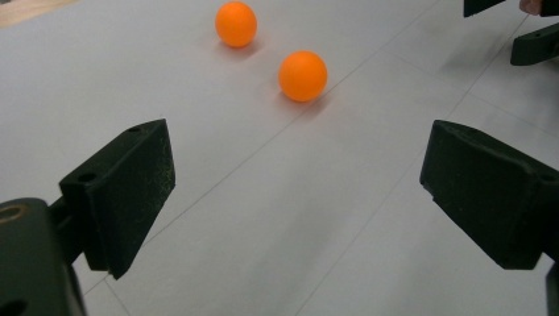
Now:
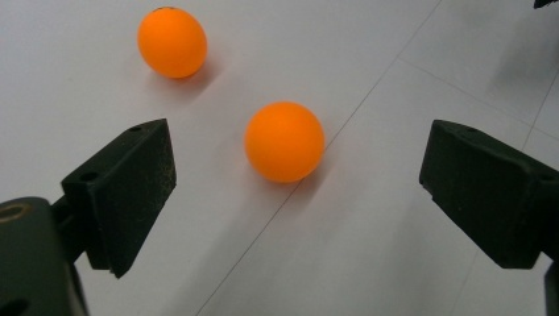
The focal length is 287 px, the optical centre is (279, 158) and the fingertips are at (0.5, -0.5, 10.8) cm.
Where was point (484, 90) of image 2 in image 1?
[437, 70]
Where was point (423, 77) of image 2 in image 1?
[397, 61]
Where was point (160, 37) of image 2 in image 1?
[230, 16]
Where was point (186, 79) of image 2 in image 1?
[240, 49]
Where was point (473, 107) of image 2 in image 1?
[428, 79]
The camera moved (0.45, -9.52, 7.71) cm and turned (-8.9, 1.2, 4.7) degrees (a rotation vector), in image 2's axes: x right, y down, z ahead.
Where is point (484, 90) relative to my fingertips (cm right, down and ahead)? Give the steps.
In image 1: (437, 70)
Lens distortion: small
Without the rotation = (437, 70) rotated by (8.9, -1.2, -4.7) degrees = (429, 6)
Parallax in y = 6 - 90 = -84 px
Pixels from centre = 6 - 158 = -152 px
Depth = (focal length * move down - pixels from centre * move ahead) / parallax = (287 * (-9.52) - (-152) * 7.71) / (-84) = (-2732.24 - (-1171.92)) / (-84) = -1560.32 / (-84) = 18.6 cm
Right of the camera = (x - centre x) * depth / focal length = (484 - 279) * 18.6 / 287 = 13.3 cm
Down from the camera = (y - centre y) * depth / focal length = (90 - 158) * 18.6 / 287 = -4.4 cm
Offset = (right, down, depth) - fingertips = (13.3, -4.4, 18.6) - (0.5, -0.5, 10.8) = (12.8, -3.9, 7.8) cm
Would the fingertips close on that exact spot? no
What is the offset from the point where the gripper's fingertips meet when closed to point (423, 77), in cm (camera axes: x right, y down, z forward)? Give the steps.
In image 1: (397, 61)
Lens distortion: small
Without the rotation = (397, 61) rotated by (8.9, -1.2, -4.7) degrees = (387, -1)
Parallax in y = -1 - 77 = -78 px
Pixels from centre = -1 - 158 = -159 px
Depth = (focal length * move down - pixels from centre * move ahead) / parallax = (287 * (-9.52) - (-159) * 7.71) / (-78) = (-2732.24 - (-1225.89)) / (-78) = -1506.35 / (-78) = 19.3 cm
Right of the camera = (x - centre x) * depth / focal length = (423 - 279) * 19.3 / 287 = 9.7 cm
Down from the camera = (y - centre y) * depth / focal length = (77 - 158) * 19.3 / 287 = -5.4 cm
Offset = (right, down, depth) - fingertips = (9.7, -5.4, 19.3) - (0.5, -0.5, 10.8) = (9.2, -4.9, 8.5) cm
Would the fingertips close on that exact spot? no
